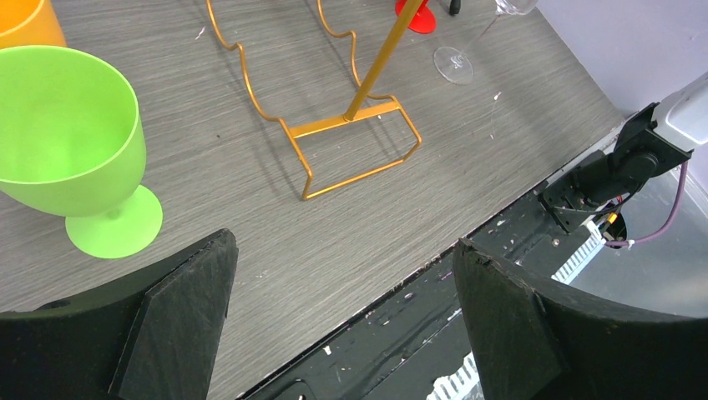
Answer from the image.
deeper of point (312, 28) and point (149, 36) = point (312, 28)
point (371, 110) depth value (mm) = 417
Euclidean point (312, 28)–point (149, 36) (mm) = 204
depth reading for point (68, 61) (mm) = 202
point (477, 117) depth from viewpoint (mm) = 550
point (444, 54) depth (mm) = 578
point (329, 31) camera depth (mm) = 503
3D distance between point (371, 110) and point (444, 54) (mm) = 242
